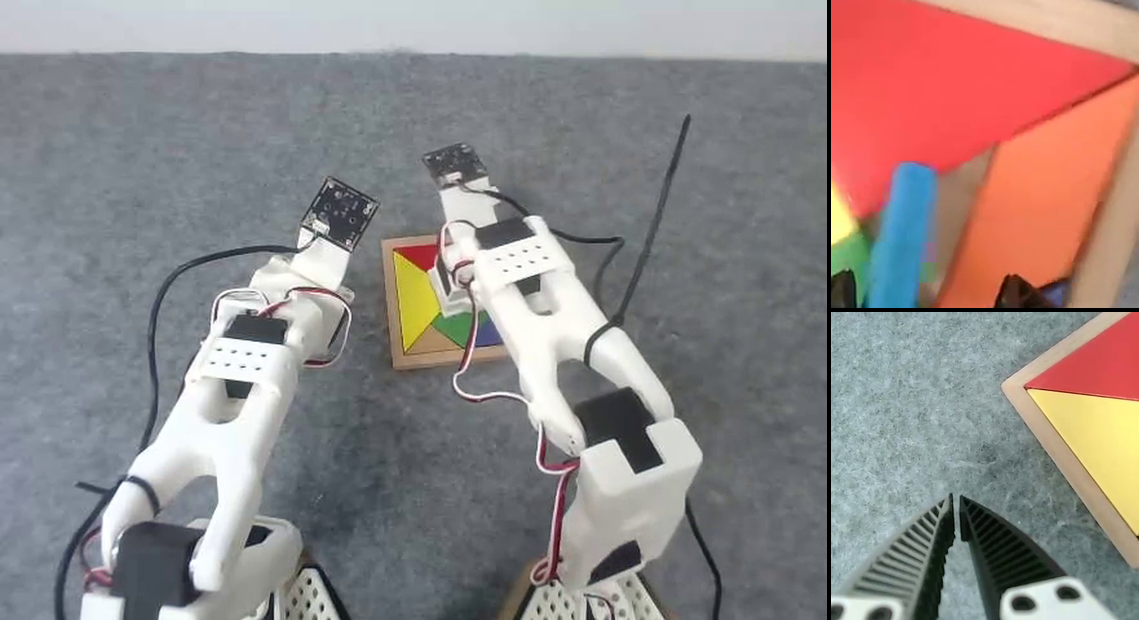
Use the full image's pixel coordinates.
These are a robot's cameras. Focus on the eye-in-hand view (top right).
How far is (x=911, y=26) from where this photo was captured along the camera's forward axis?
125 mm

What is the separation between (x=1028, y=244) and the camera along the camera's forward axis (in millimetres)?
134

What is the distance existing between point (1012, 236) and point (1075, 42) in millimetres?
45

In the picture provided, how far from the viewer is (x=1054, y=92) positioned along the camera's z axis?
13.0 centimetres

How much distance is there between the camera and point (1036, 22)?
0.421 ft

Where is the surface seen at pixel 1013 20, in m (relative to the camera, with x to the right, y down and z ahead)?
(0.006, -0.028, 0.128)

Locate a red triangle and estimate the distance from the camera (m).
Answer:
[902, 62], 0.126 m

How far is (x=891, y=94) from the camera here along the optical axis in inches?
4.96

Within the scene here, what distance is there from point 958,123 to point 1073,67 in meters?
0.027

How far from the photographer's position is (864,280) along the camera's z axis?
129mm

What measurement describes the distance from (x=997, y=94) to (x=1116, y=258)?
4.8cm

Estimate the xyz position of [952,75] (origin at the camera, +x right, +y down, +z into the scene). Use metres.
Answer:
(-0.007, -0.017, 0.127)

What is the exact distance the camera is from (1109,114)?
0.133 m

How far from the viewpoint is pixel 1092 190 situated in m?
0.135

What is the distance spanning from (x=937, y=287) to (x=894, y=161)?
0.105ft
